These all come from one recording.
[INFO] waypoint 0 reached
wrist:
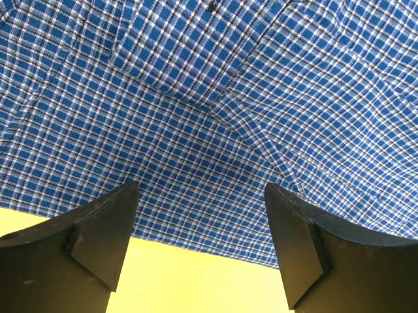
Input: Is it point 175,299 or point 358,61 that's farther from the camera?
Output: point 175,299
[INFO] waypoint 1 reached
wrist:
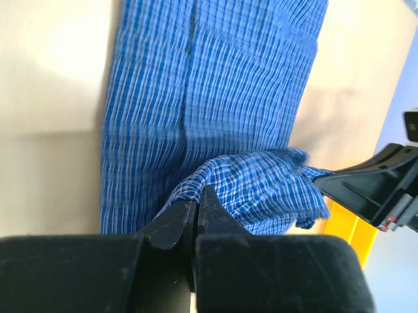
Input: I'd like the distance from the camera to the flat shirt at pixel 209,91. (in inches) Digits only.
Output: 8.8
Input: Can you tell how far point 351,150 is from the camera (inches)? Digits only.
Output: 21.5
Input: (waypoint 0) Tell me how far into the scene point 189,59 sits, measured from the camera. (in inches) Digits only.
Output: 5.2
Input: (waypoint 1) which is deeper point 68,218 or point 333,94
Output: point 333,94
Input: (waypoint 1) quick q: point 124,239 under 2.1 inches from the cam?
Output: yes
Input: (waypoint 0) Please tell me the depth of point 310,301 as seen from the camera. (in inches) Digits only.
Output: 3.5
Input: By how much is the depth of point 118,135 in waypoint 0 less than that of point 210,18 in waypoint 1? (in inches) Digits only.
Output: 2.1
